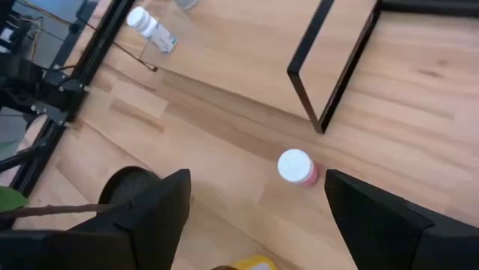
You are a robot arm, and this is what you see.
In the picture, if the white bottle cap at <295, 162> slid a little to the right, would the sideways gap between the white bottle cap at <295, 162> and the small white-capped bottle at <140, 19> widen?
Yes
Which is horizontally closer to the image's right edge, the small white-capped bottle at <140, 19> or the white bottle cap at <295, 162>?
The white bottle cap
